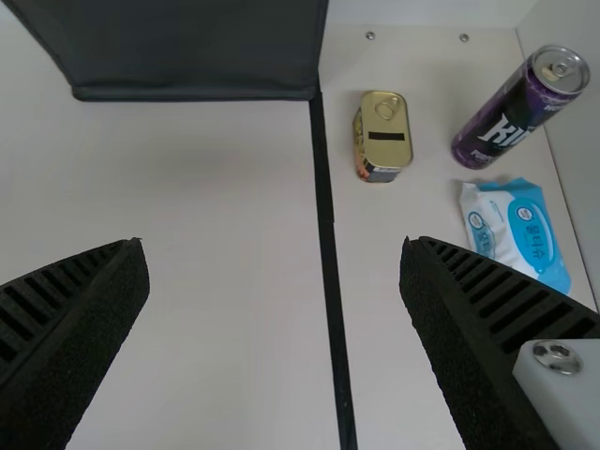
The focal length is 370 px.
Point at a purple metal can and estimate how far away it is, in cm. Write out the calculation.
Position in the image: (511, 122)
Endpoints: (499, 89), (537, 127)
Span in pixels = √((537 - 499)² + (127 - 89)²) = 54 px
True span ≈ 5.5 cm
Distance = focal length × true span / span in pixels = 370 × 5.5 / 54 = 37.7 cm
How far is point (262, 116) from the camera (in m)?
0.47
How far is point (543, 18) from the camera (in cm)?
51.0
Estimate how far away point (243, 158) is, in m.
0.45
